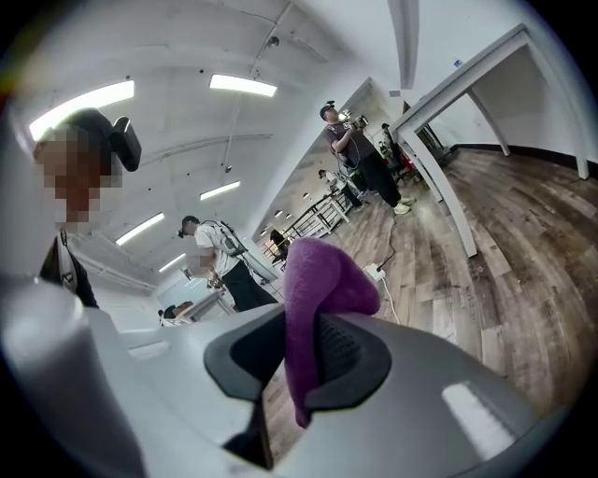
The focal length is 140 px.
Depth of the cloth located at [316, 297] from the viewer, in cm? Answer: around 9.8 cm
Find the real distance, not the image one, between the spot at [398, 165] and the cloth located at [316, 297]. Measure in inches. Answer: around 141.6 in
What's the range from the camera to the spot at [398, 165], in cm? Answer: around 257.6 cm
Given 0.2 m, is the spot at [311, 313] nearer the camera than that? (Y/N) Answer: Y
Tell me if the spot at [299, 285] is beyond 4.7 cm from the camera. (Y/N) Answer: Y
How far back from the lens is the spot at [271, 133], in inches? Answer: around 138.9 in
